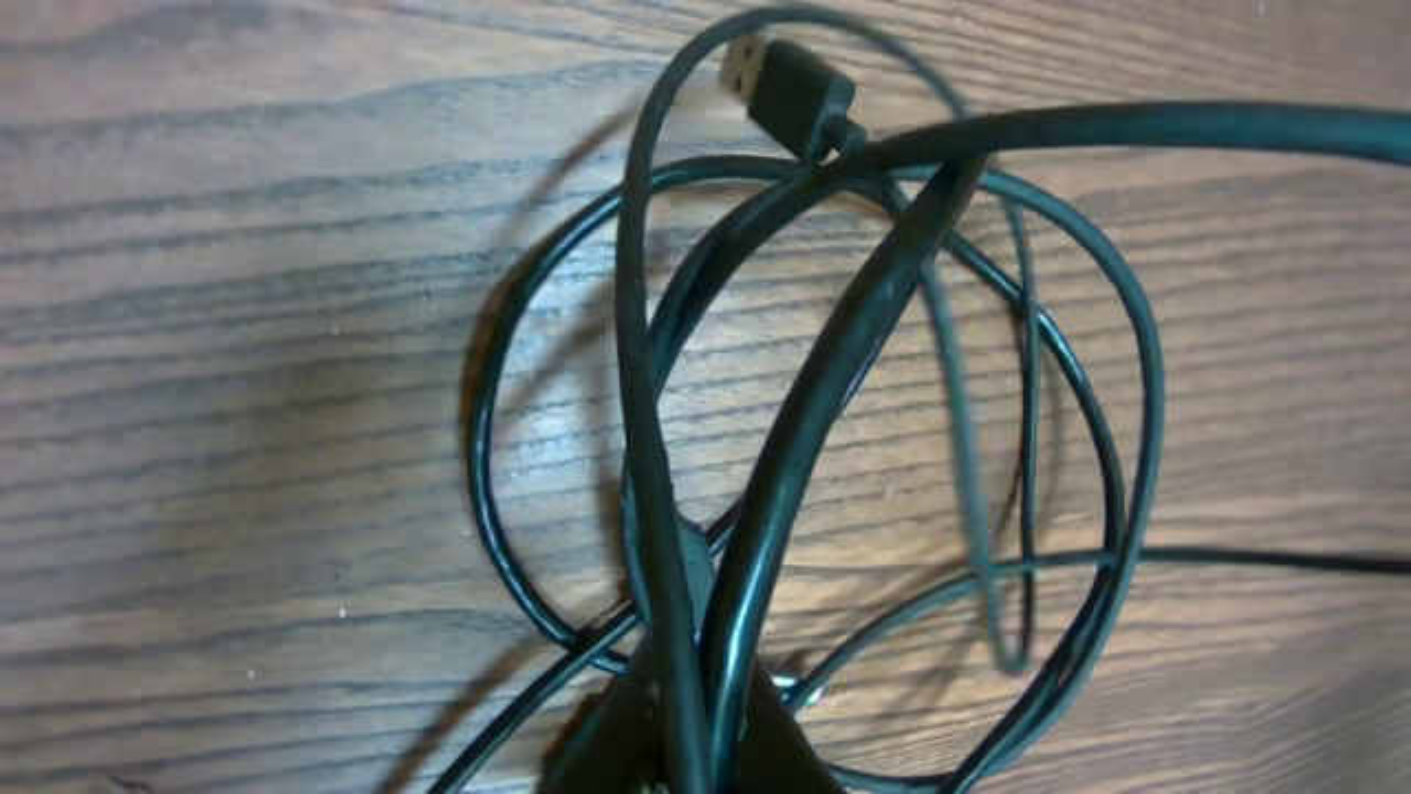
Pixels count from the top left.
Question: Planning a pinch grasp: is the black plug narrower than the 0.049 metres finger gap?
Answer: Yes.

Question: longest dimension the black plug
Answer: 0.038 metres.

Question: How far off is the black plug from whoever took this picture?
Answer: 0.168 metres.

